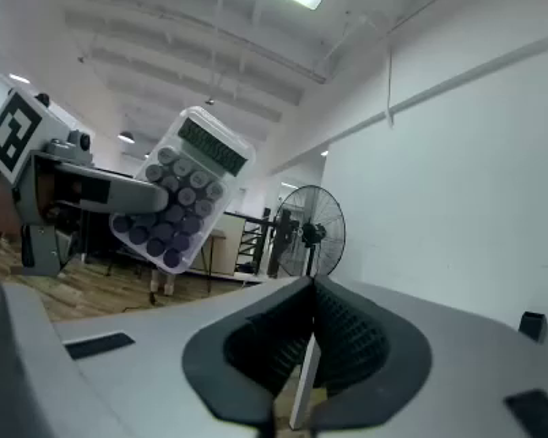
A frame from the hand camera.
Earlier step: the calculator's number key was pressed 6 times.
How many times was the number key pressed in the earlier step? 6 times
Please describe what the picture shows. The picture shows a white calculator with round dark keys held up by a gripper at the left, with dark gripper fingers in the foreground and a large fan standing near a white wall in an indoor space.
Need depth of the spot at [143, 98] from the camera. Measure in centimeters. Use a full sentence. The spot at [143, 98] has a depth from the camera of 451.3 centimeters.
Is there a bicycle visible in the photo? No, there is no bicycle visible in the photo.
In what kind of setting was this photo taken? An indoor room with a high white ceiling
